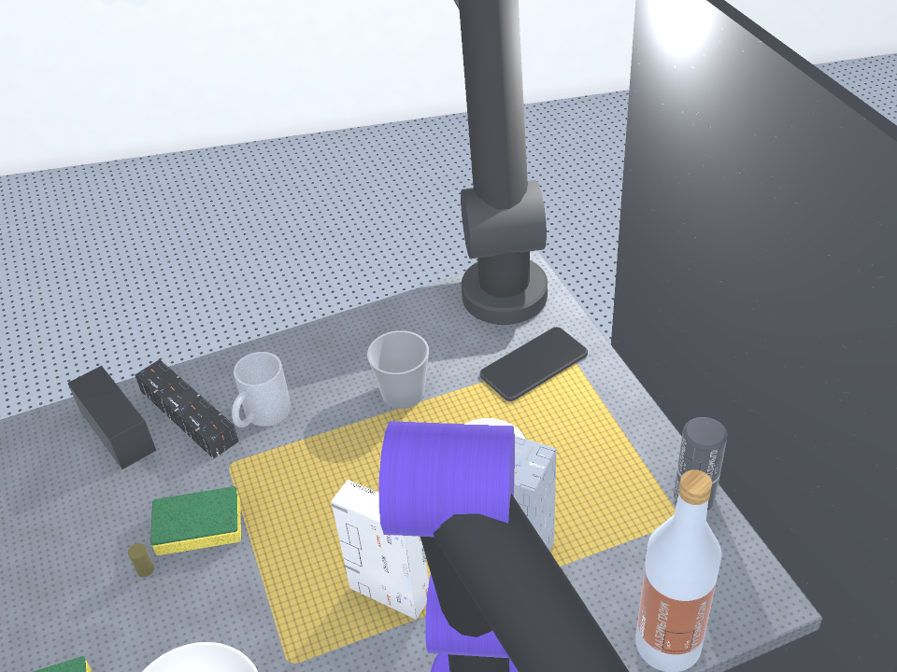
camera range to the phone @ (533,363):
1.56 meters.
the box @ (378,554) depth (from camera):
1.21 meters.
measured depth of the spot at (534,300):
1.62 meters.
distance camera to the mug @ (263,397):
1.47 meters.
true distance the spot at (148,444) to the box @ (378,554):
0.44 meters.
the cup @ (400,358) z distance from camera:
1.54 meters.
